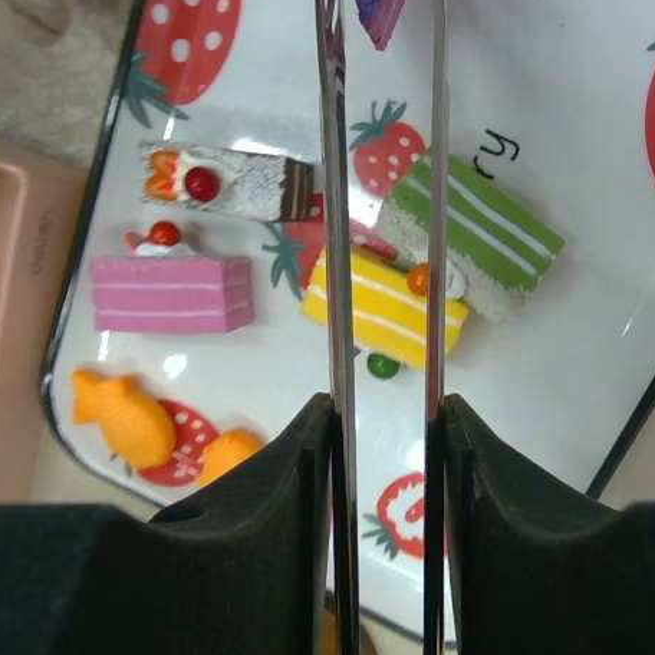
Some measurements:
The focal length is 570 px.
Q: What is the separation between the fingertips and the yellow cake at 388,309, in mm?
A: 84
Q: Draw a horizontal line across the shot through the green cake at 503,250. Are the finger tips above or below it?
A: below
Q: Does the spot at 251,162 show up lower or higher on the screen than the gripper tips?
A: higher
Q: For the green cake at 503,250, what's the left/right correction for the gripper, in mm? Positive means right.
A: 42
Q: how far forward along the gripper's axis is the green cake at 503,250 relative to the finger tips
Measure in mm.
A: 76
